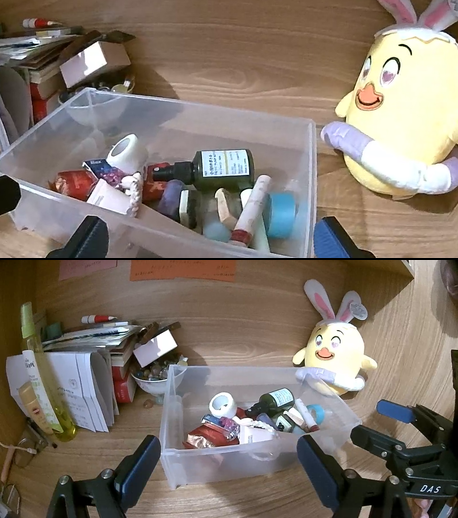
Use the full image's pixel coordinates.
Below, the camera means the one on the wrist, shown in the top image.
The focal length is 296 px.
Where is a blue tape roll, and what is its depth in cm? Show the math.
Location: (281, 208)
Edges: (281, 239), (282, 192)
Size in the image = √((282 − 281)² + (239 − 192)²) = 47 px
Actual size ≈ 3.8 cm
Distance from the camera = focal length × actual size ÷ size in the image = 296 × 3.8 ÷ 47 = 23.9 cm
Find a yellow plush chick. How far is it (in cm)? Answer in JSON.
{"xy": [411, 103], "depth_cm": 20.9}
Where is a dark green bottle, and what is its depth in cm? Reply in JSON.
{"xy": [224, 165], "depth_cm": 26.3}
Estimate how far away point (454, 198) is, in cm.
24.5
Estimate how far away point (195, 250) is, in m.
0.164
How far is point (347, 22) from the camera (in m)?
0.314
